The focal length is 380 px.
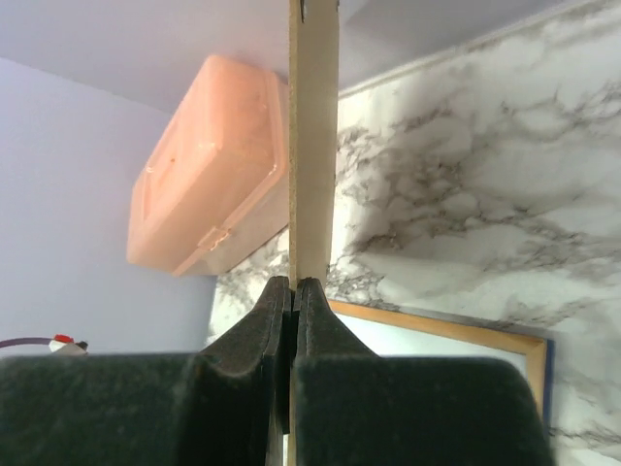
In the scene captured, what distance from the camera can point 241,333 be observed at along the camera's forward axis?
0.088m

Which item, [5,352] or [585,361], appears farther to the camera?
[5,352]

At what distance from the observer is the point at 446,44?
0.482 meters

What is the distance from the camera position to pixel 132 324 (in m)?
0.852

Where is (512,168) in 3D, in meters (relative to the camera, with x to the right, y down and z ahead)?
(0.207, -0.069, 0.391)

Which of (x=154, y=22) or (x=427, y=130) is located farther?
(x=154, y=22)

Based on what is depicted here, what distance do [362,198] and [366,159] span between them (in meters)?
0.061

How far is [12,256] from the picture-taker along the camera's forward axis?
0.722 metres

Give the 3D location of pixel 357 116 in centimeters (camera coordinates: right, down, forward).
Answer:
(7.1, -18.8, 60.6)

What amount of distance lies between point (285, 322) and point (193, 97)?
576 millimetres

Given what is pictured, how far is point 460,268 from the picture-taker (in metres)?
0.416

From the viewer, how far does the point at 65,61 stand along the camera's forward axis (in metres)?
0.698

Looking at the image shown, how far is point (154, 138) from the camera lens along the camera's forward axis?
873 mm

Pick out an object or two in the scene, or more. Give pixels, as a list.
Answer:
- board [313,146]

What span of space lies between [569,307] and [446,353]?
130 millimetres

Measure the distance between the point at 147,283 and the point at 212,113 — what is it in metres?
0.503

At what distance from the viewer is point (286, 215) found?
2.172 ft

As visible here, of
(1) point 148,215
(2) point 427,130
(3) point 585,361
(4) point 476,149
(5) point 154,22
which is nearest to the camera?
(3) point 585,361
